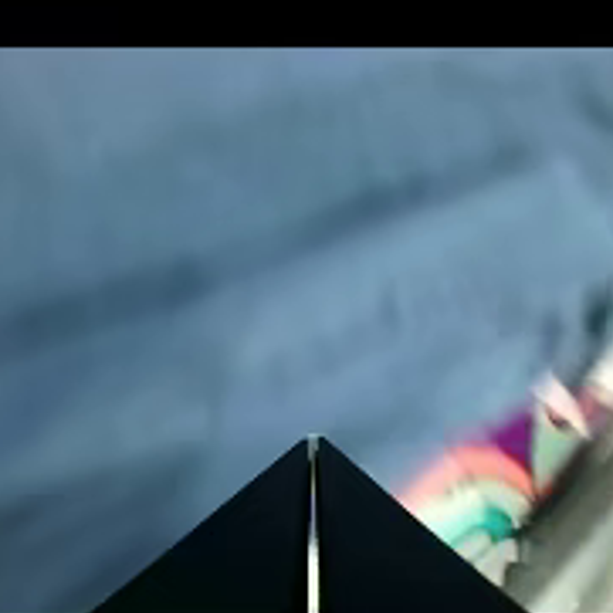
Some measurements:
Operator: What's the distance from my viewpoint to pixel <103, 238>, in inches? Reply in plain English.
Robot: Roughly 8.2 inches from the viewpoint.
Operator: Distance of pixel <194, 177> from the lens, in inches? Reply in plain English.
Robot: Roughly 8.8 inches.
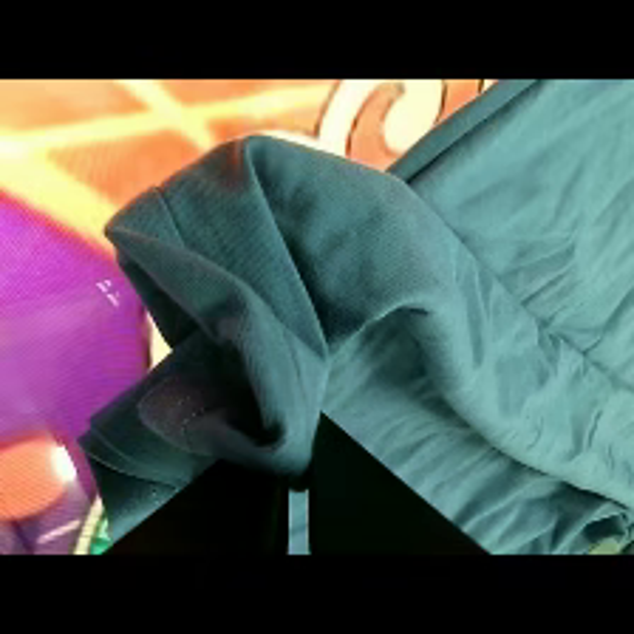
Operator: What's the distance from my viewpoint to pixel <140, 106>, in inches? Reply in plain English.
Robot: Roughly 7.1 inches from the viewpoint.
Operator: Distance of pixel <66, 137> from the lens, in inches? Reply in plain English.
Robot: Roughly 6.9 inches.
